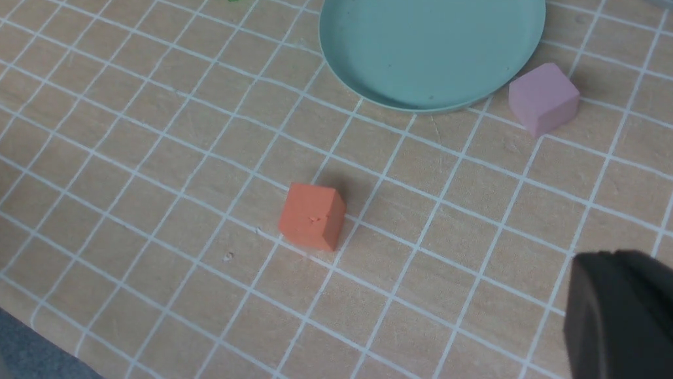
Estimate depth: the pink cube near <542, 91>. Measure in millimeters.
422
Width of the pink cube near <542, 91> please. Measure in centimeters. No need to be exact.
5
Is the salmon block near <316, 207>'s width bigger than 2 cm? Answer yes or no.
yes
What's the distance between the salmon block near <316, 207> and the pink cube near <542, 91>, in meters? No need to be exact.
0.18
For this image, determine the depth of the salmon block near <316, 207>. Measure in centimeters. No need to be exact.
41
